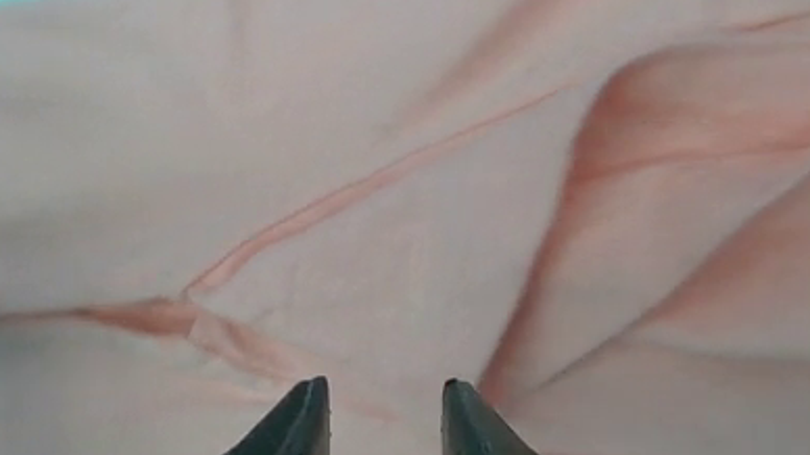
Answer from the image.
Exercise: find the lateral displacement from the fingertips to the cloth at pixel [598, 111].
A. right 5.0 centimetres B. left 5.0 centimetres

A

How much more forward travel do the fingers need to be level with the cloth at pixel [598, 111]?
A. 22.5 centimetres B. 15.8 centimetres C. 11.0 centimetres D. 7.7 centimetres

D

